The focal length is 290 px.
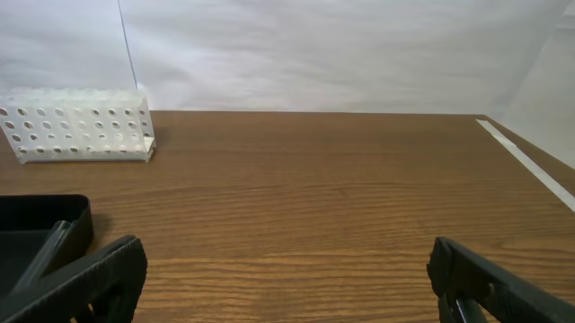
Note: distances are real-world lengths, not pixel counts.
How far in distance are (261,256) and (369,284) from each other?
0.365 ft

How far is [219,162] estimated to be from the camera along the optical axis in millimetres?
452

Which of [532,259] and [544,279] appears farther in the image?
[532,259]

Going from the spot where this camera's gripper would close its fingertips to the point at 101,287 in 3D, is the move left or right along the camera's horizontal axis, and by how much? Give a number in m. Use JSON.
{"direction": "left", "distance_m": 0.049}

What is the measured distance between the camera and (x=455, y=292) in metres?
0.08

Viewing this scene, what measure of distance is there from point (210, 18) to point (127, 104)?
227 millimetres

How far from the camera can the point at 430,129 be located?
59.9 cm

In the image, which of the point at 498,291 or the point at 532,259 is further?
the point at 532,259

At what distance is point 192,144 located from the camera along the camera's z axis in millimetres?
494

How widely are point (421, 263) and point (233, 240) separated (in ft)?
0.67

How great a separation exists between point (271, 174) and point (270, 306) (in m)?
0.21

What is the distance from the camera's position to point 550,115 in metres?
0.60

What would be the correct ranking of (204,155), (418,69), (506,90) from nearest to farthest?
(204,155) → (418,69) → (506,90)

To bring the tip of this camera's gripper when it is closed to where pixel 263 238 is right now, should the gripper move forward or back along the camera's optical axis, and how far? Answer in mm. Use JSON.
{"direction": "forward", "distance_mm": 230}

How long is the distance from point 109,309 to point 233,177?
0.34 meters

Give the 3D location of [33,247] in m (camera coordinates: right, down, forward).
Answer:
(-0.259, 0.085, 0.296)

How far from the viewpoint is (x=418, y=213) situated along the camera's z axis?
0.38m

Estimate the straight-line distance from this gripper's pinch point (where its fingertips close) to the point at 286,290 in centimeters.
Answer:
19.8

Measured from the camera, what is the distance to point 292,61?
0.58 meters

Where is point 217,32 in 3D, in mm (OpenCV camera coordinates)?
(-128, -242, 535)

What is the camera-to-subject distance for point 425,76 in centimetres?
62.2

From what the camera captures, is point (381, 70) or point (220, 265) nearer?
point (220, 265)

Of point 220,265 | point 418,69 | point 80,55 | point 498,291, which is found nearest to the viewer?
point 498,291

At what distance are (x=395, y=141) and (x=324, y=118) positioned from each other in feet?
0.49

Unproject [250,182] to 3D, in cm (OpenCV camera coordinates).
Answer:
(-5.3, 2.5, 41.5)

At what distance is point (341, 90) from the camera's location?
2.040ft

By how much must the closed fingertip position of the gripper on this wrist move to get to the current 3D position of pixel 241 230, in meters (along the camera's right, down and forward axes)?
(-0.054, 0.046, 0.239)
